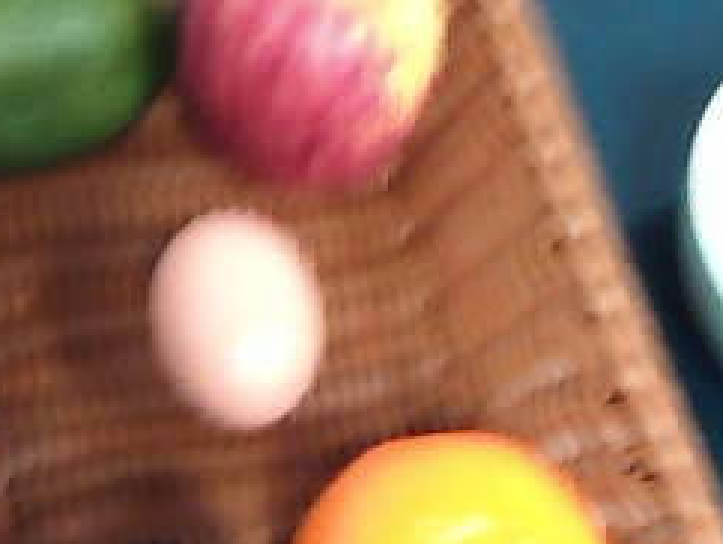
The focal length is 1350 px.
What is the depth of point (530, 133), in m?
0.360
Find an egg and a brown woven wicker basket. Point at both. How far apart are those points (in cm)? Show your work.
Egg: pixel (237, 312), depth ≈ 34.0 cm
Brown woven wicker basket: pixel (10, 440), depth ≈ 36.0 cm
Offset in the image plane ≈ 7.0 cm
Depth offset = 36.0 - 34.0 = 2.0 cm
Distance = √(offset in the image plane² + depth offset²) = √(7.0² + 2.0²) = 7.3 cm
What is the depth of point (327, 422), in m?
0.378
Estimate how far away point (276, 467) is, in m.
0.371
